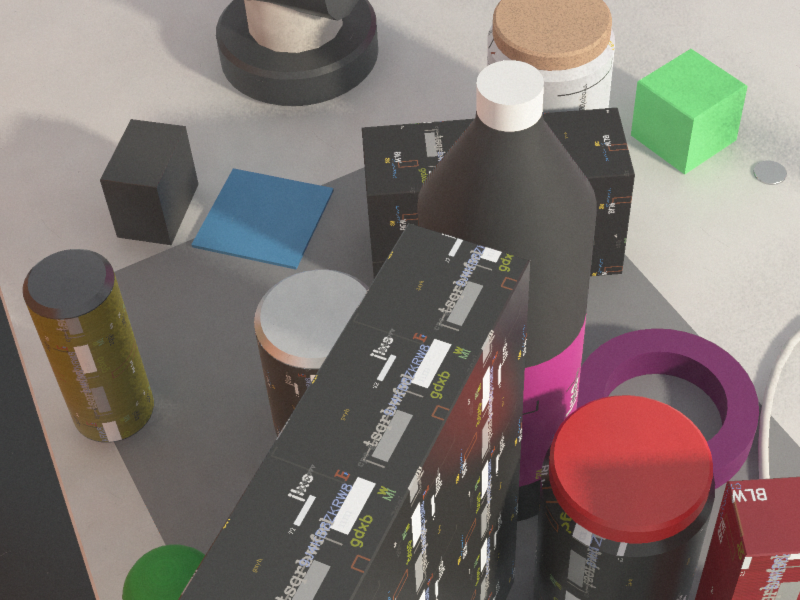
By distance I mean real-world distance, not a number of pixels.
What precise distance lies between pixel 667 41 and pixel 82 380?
560mm

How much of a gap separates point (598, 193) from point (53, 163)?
0.427 m

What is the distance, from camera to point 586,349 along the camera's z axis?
893mm

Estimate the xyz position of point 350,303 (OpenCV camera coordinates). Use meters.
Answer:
(-0.029, 0.002, 0.784)

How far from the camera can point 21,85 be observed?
1.089m

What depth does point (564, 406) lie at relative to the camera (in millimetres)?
743

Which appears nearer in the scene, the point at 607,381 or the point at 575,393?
the point at 575,393

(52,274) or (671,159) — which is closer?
(52,274)

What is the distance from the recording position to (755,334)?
0.896 m

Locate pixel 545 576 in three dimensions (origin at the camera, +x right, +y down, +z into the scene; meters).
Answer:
(0.079, 0.149, 0.725)

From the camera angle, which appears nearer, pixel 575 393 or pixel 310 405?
pixel 310 405

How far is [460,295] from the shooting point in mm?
556

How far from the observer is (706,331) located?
90.0cm

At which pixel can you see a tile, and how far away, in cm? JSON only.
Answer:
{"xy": [263, 218], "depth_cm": 97.8}

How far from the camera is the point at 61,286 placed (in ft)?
2.525

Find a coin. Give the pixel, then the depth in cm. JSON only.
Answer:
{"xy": [770, 172], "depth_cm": 98.9}

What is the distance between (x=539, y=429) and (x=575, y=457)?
0.241 ft

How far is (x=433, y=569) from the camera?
0.576m

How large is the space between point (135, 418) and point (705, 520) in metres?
0.370
